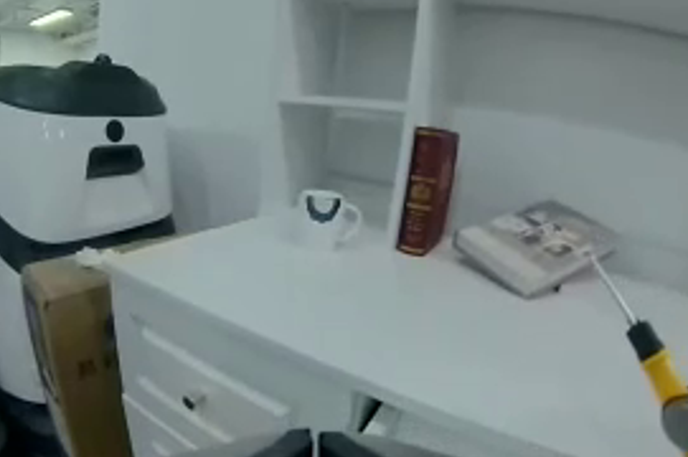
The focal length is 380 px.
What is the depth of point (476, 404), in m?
0.305
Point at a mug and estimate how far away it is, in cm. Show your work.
Location: (323, 214)
Endpoints: (295, 220), (361, 220)
Apparent size = 361 - 295 = 66 px
True size ≈ 11.6 cm
Distance = focal length * true size / apparent size = 380 * 11.6 / 66 = 66.8 cm
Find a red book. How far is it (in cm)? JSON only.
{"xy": [430, 184], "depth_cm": 64.4}
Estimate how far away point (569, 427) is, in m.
0.276
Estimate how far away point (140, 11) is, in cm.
127.9
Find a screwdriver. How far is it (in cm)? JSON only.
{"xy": [646, 341], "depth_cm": 17.1}
